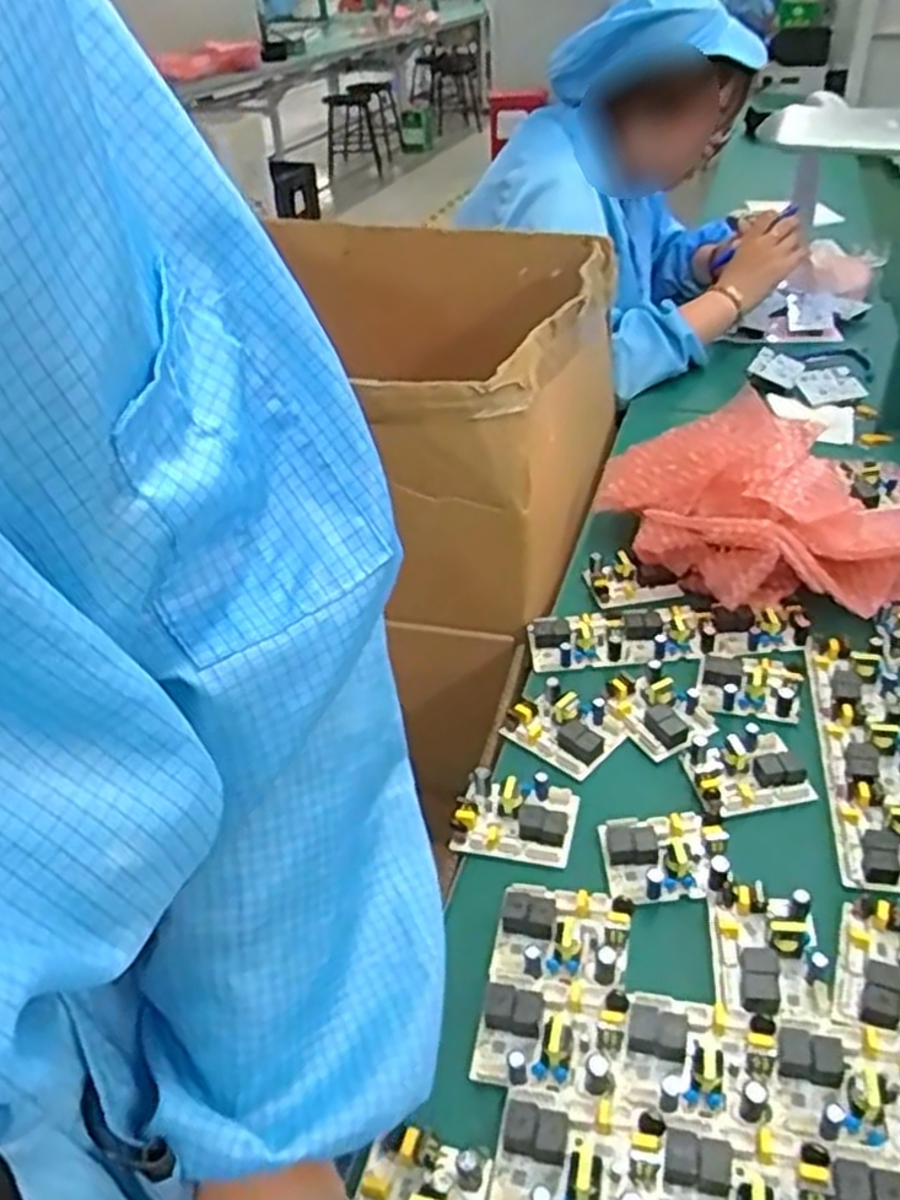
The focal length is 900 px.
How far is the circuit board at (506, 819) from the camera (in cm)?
62.5
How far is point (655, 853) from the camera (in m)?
0.58
